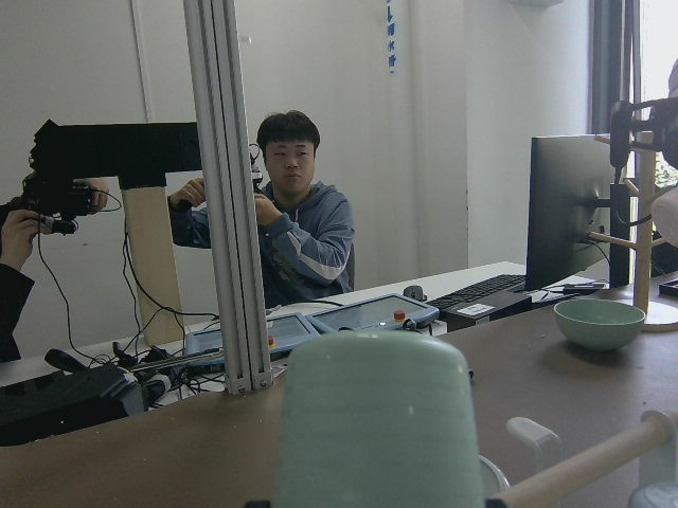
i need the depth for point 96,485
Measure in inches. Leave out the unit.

20.9

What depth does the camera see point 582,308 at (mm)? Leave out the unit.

858

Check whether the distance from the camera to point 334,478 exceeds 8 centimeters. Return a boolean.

true

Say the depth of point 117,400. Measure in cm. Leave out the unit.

70.6

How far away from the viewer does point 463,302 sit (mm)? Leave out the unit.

1314

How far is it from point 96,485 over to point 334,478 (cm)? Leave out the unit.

51.9

